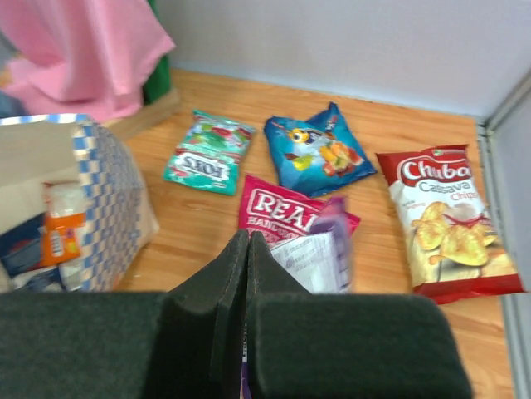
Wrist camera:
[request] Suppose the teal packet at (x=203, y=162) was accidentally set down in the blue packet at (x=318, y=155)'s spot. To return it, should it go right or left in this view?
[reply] left
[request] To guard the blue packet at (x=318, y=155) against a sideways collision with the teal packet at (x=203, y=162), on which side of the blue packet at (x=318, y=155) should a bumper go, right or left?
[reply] left
